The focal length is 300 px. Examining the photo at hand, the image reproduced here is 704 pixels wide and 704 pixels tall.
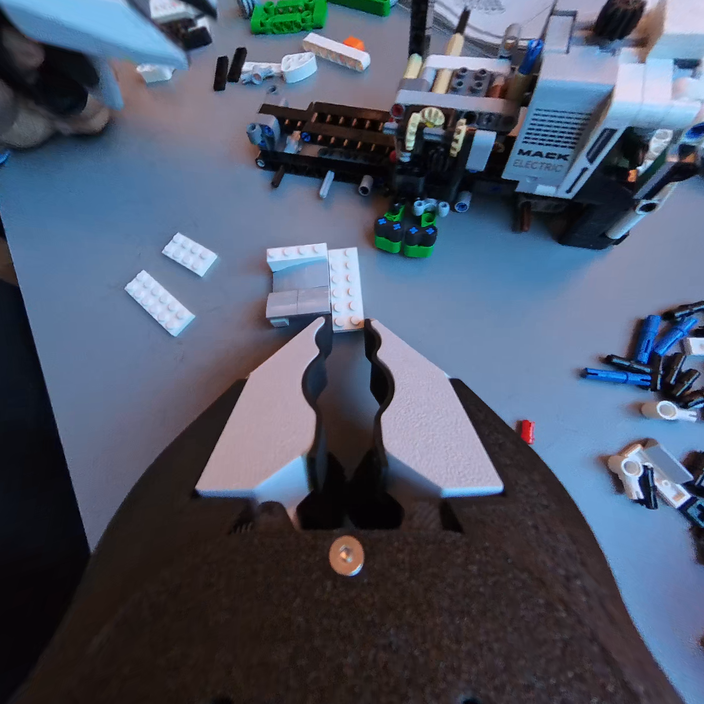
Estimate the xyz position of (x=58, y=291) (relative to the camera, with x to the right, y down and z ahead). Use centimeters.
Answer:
(-18.6, -3.8, 18.7)

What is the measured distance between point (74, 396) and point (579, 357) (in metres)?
0.265

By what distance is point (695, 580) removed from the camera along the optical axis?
11.2 centimetres

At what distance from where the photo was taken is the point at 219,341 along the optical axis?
0.164 meters

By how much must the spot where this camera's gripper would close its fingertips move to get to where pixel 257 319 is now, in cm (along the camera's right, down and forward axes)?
(-5.2, -0.3, 1.3)

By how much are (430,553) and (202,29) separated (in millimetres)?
360

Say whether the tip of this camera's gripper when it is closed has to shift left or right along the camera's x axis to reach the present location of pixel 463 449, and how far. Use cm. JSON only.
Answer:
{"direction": "right", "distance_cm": 2.8}

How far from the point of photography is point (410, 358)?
105mm

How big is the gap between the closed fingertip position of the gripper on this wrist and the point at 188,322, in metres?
0.094

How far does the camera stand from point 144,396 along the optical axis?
161 millimetres

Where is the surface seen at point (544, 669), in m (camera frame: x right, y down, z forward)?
(0.025, 0.041, 0.038)

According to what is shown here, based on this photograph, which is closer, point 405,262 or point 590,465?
point 590,465

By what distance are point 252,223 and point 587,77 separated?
0.165 m

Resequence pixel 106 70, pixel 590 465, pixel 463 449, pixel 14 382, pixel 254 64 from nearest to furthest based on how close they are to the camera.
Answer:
pixel 463 449 < pixel 590 465 < pixel 106 70 < pixel 14 382 < pixel 254 64

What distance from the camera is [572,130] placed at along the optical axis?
110 mm

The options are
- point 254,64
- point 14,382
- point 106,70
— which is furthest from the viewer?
point 254,64

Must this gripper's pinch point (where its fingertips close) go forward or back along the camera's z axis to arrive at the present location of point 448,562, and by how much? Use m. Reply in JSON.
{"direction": "back", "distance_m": 0.104}

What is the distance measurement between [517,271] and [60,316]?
26.7 centimetres

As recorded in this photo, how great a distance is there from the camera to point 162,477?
0.066 meters

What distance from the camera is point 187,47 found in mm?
234

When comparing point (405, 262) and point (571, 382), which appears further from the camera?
point (405, 262)

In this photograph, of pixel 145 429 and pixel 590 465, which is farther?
pixel 145 429

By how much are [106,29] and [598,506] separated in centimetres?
28.4

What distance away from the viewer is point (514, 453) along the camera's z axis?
0.071 m

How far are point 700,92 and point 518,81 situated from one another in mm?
56

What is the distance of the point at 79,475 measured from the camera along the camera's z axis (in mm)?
153

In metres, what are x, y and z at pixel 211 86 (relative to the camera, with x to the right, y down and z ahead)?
(-0.106, -0.200, 0.222)
